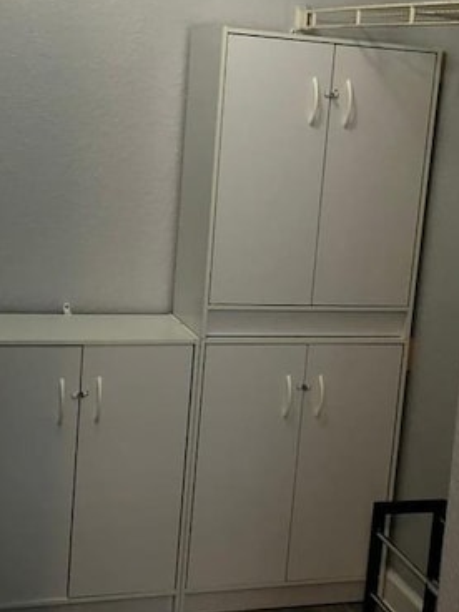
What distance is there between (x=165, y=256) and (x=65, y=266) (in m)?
0.31

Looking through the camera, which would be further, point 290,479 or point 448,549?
point 290,479

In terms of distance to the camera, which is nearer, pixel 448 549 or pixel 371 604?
pixel 448 549

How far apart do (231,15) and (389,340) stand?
3.63ft

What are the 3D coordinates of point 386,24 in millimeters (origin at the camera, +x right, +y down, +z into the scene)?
(419, -751, 2967)

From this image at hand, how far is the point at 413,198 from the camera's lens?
3.27m

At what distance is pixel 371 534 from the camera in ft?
10.3

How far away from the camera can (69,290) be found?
345 centimetres

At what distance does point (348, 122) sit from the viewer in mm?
3160

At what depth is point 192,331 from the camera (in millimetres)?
3255

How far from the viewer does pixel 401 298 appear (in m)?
3.33

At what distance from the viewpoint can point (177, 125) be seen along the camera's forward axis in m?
3.45

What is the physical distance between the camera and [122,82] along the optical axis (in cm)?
338

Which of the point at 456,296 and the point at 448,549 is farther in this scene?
the point at 456,296

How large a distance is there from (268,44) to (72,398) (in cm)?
111

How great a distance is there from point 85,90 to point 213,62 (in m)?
0.45

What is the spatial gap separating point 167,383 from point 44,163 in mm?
760

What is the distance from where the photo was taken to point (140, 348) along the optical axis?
3137mm

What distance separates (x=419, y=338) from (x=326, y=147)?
0.67 meters

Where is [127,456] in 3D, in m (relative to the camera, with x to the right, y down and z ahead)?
(-0.29, 0.43, 3.19)

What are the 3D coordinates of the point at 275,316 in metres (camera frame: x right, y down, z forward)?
(0.13, 0.03, 3.25)
